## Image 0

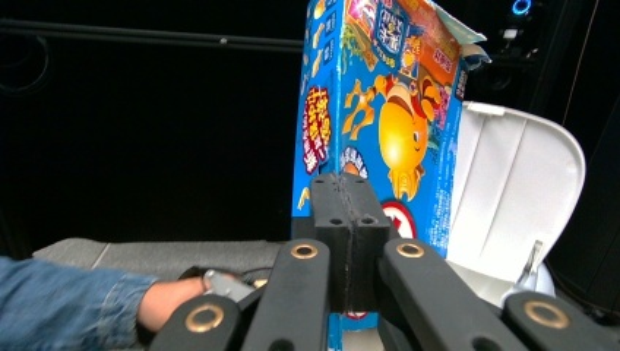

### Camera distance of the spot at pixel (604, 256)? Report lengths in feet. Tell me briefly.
I'd estimate 4.3 ft.

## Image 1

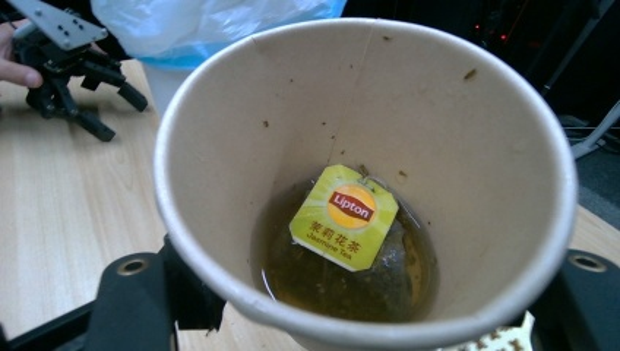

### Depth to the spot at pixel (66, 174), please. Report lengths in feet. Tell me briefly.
Looks like 1.2 ft.

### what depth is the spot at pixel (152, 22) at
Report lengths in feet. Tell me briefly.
Roughly 0.9 ft from the viewpoint.

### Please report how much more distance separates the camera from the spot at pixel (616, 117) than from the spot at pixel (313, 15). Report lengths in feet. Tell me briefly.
4.1 ft behind.

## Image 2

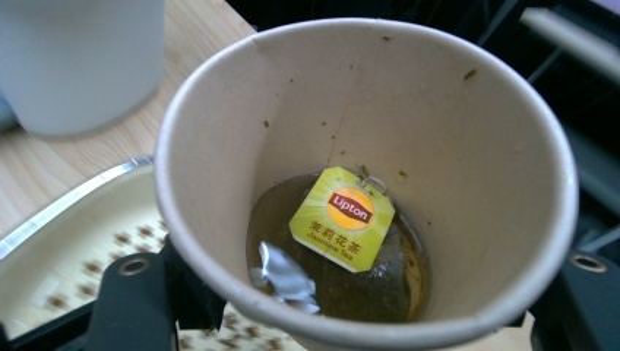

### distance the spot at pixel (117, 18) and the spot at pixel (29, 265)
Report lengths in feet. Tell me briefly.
They're about 0.7 ft apart.

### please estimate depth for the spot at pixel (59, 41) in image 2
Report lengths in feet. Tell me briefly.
Roughly 0.8 ft from the viewpoint.

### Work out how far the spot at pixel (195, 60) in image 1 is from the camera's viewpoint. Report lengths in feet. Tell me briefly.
It's roughly 0.9 ft from the lens.

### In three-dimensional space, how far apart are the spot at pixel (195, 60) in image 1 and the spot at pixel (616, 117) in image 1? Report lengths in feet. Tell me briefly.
They're about 6.5 ft apart.

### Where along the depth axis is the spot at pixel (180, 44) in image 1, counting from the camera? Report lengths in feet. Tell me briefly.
Approximately 0.9 ft.

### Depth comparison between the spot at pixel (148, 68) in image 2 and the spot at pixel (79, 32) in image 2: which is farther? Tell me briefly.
The spot at pixel (148, 68) in image 2 lies farther out.

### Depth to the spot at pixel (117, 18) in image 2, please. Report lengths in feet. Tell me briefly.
Roughly 0.9 ft from the viewpoint.

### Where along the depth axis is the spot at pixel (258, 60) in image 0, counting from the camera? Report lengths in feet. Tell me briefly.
Close to 3.8 ft.

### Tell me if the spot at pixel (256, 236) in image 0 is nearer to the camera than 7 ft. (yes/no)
Yes.

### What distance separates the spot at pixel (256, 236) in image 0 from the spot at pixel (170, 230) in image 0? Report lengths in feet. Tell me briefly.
My estimate is 1.3 ft.

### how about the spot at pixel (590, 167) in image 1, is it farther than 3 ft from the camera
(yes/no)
Yes.

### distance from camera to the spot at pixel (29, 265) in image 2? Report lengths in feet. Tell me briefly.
0.4 ft, roughly.

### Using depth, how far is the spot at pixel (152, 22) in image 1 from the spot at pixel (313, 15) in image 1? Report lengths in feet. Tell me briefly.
approx 0.4 ft

